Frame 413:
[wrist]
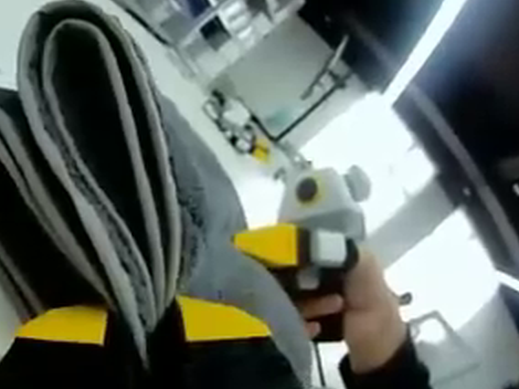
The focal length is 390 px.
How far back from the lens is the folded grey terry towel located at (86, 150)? 0.3 ft
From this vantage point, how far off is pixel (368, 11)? 14.0 ft
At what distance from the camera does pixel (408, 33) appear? 13.0 ft
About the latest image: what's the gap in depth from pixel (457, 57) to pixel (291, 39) 6.6 ft
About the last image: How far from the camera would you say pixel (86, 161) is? 0.3 ft
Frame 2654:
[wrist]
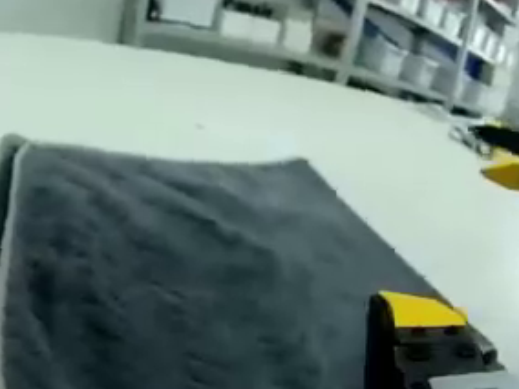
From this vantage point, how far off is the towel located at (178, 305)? 0.8 ft
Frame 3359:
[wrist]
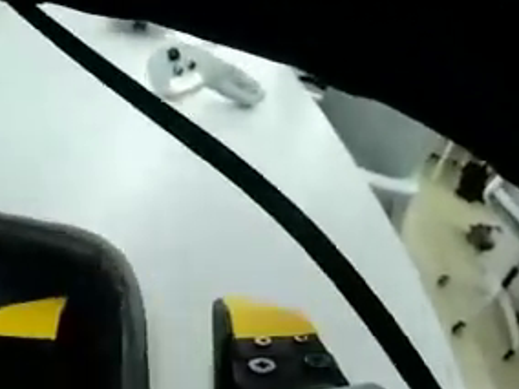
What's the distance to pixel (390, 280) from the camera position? 0.7 ft
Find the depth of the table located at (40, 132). 0.7 ft
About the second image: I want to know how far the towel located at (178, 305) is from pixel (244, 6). 9.5 ft
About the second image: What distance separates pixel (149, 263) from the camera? 0.8 ft
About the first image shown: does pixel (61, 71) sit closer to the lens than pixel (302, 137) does Yes
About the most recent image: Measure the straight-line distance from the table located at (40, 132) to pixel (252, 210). 0.5 ft
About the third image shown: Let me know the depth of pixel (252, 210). 0.8 ft
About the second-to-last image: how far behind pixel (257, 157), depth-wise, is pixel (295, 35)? 7.1 ft
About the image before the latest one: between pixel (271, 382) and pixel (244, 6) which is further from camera Pixel (244, 6)
